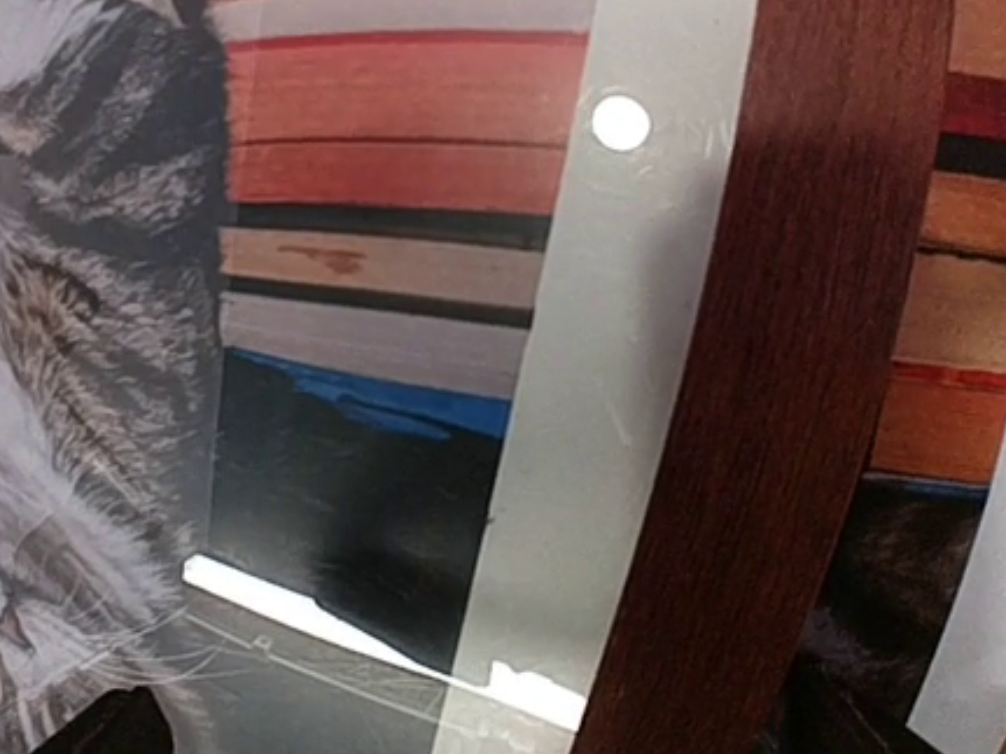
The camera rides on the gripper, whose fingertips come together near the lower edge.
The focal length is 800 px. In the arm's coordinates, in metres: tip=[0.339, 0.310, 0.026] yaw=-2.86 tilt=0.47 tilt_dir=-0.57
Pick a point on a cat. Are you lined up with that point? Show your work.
Cat: pixel (40, 122)
Spot straight below the gripper: (503, 683)
Gap right in the image ≈ -0.082 m
Gap up in the image ≈ 0.088 m
Image right, in the arm's axes = (cos(yaw), sin(yaw)) = (cos(-2.86), sin(-2.86)) = (-0.961, -0.278)
Image up, in the arm's axes = (-sin(yaw), cos(yaw)) = (0.278, -0.961)
Move = gap right × image right + gap up × image up = -0.082 × (-0.961, -0.278) + 0.088 × (0.278, -0.961) = (0.103, -0.062) m
Goal = tip + move = (0.339, 0.310) + (0.103, -0.062) = (0.442, 0.248) m
Length of the move = √(0.103² + (-0.062)²) = 0.120 m
Lined up (within 0.02 m)? 0.120 ≥ 0.02, so no
